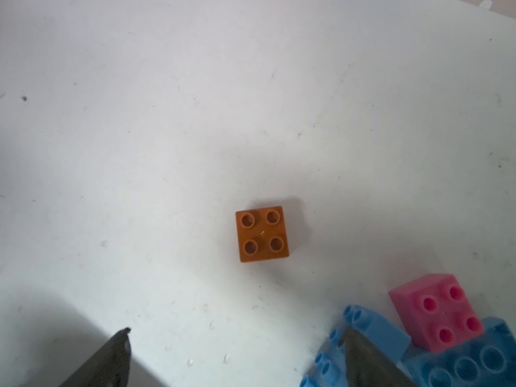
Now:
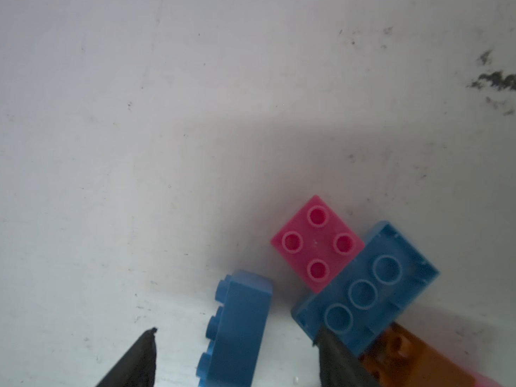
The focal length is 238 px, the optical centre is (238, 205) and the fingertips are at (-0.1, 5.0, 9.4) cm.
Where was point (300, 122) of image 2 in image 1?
[439, 209]
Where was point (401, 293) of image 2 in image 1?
[496, 383]
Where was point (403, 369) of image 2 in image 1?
out of view
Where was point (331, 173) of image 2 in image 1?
[456, 260]
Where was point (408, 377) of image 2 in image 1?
out of view
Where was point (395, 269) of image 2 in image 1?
[498, 362]
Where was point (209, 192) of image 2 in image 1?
[348, 231]
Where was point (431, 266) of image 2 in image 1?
out of view
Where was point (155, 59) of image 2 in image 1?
[331, 109]
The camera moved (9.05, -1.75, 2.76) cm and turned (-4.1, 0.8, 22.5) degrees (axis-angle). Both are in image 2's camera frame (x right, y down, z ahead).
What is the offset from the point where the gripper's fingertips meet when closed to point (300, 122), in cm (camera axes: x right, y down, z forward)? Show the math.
Same point in image 1: (439, 209)
Lens distortion: small
With the camera's turn undone = (439, 209) rotated by (4.1, -0.8, -22.5) degrees = (419, 116)
Parallax in x = 419 - 300 = 119 px
Pixels from centre = 419 - 238 = 181 px
Depth = (focal length × move right - pixels from centre × move ahead) / parallax = (238 × 9.05 - 181 × 2.76) / 119 = (2153.9 - 499.56) / 119 = 1654.34 / 119 = 13.9 cm
Right of the camera ≈ 3.6 cm
Down from the camera ≈ -4.5 cm
From the fingertips = (right, down, depth) - fingertips = (3.6, -4.5, 13.9) - (-0.1, 5.0, 9.4) = (3.7, -9.5, 4.5) cm
Between the fingers? no
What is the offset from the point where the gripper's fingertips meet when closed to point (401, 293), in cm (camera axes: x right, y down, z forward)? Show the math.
Same point in image 1: (496, 383)
Lens distortion: small
With the camera's turn undone = (496, 383) rotated by (4.1, -0.8, -22.5) degrees = (523, 252)
Parallax in x = 523 - 401 = 122 px
Pixels from centre = 523 - 238 = 285 px
Depth = (focal length × move right - pixels from centre × move ahead) / parallax = (238 × 9.05 - 285 × 2.76) / 122 = (2153.9 - 786.6) / 122 = 1367.3 / 122 = 11.2 cm
Right of the camera ≈ 7.7 cm
Down from the camera ≈ 3.9 cm
From the fingertips = (right, down, depth) - fingertips = (7.7, 3.9, 11.2) - (-0.1, 5.0, 9.4) = (7.8, -1.1, 1.8) cm
Between the fingers? no
